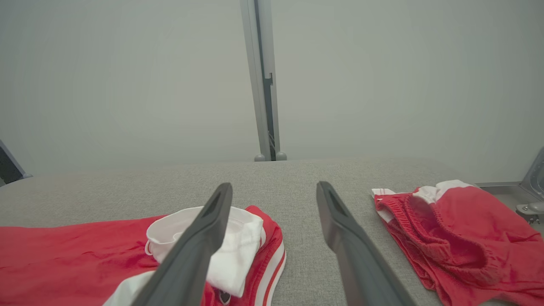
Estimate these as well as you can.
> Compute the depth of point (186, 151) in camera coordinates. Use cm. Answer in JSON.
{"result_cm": 75.3}
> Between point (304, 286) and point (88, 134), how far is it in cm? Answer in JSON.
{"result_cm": 88.4}
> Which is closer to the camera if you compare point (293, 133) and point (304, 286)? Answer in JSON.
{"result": "point (304, 286)"}
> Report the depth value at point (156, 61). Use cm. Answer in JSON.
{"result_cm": 60.3}
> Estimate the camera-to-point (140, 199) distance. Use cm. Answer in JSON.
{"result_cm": 35.1}
